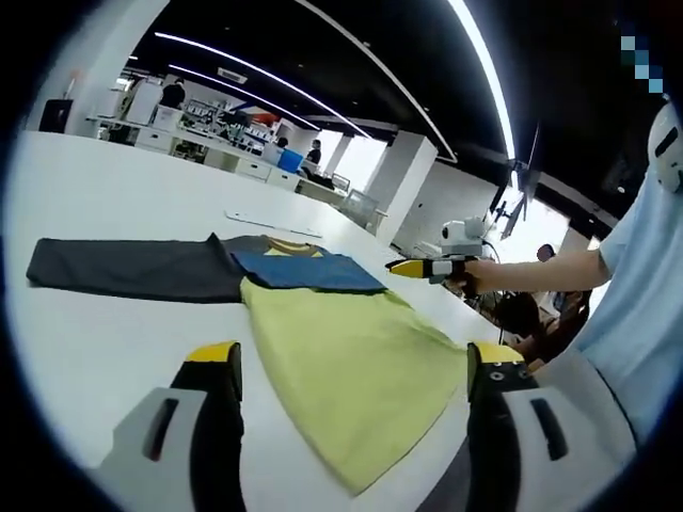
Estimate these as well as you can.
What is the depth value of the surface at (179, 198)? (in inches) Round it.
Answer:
15 in
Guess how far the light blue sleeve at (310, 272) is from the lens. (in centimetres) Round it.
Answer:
39 cm
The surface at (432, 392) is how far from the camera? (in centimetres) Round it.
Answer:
24 cm
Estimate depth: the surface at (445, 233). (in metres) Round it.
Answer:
0.39 m
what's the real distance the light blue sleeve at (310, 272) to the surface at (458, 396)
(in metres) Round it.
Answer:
0.32 m
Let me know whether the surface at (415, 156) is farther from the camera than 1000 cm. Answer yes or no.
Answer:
no
